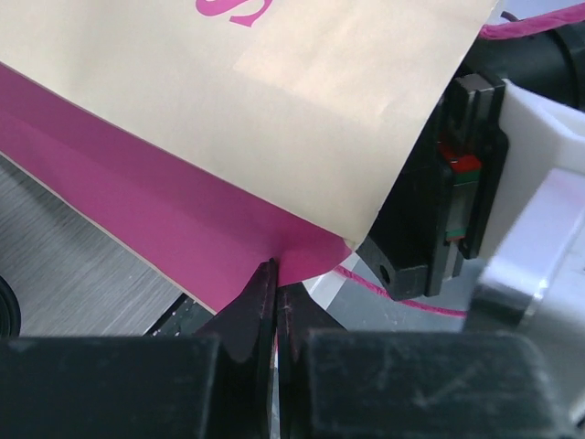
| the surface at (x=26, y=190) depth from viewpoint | 27.7 centimeters |
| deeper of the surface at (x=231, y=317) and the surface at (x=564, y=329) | the surface at (x=231, y=317) |
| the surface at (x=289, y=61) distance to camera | 11.9 centimeters |
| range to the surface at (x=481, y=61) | 12.1 centimeters |
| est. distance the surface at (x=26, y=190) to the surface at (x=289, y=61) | 24.9 centimeters |
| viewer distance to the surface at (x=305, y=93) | 11.5 centimeters |
